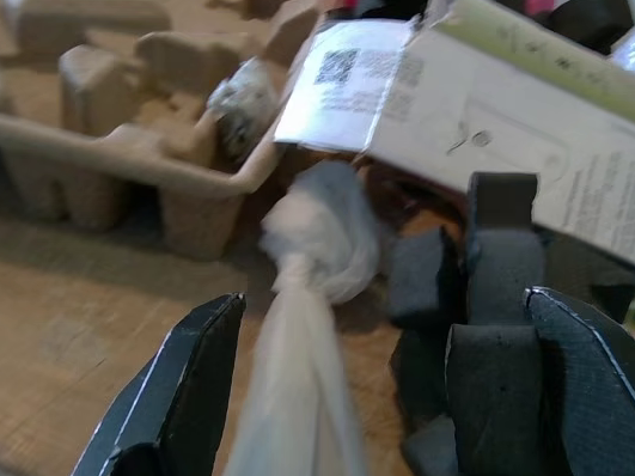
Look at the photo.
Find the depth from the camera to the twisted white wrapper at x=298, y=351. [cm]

15.3 cm

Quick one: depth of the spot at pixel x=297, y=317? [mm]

163 mm

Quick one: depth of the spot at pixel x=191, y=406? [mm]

75 mm

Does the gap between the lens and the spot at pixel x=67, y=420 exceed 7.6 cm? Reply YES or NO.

YES

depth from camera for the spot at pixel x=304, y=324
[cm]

16.2 cm

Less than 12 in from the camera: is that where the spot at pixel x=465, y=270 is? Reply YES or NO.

YES

